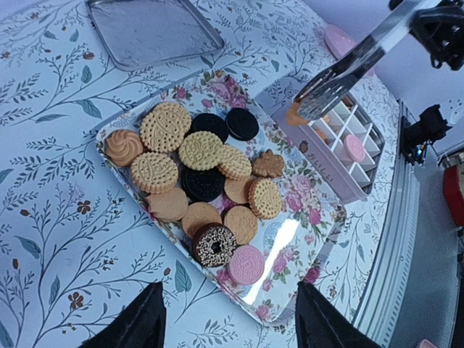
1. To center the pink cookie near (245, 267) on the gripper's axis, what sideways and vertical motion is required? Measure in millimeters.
Right by 16 mm, down by 114 mm.
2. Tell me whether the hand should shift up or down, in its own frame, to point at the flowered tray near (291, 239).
Down.
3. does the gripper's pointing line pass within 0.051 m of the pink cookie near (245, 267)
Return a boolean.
False
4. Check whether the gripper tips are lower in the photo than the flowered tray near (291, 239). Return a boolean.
True.
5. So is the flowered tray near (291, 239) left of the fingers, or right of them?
Right.
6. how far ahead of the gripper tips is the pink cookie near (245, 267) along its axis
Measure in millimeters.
118 mm.
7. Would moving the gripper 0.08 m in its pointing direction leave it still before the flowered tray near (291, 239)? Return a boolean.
True
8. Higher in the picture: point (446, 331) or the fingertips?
The fingertips.
